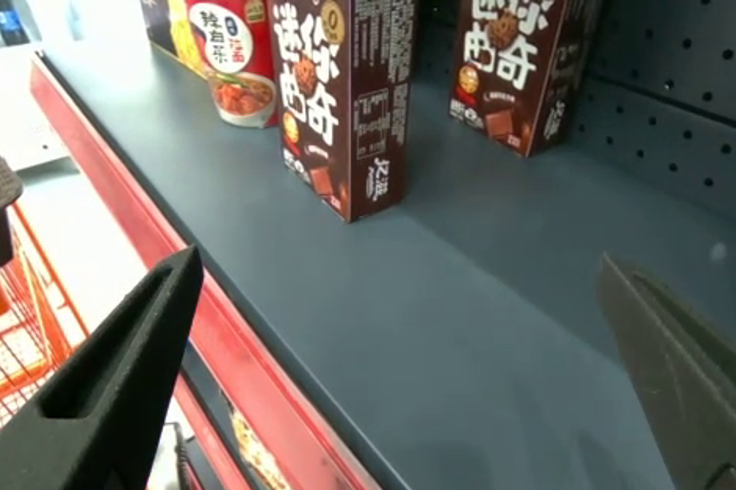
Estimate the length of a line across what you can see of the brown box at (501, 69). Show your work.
Real size ≈ 9.2 cm
Endpoints: (455, 64), (579, 79)
Apparent size = √((579 - 455)² + (79 - 64)²) = 125 px
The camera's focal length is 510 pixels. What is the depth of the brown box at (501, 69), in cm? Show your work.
Depth = focal length · real size / apparent size = 510 · 9.2 / 125 = 37.5 cm
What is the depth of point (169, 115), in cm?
43.4
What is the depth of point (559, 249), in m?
0.319
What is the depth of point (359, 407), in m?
0.241
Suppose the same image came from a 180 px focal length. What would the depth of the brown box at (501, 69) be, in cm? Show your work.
Depth = focal length · real size / apparent size = 180 · 9.2 / 125 = 13.2 cm
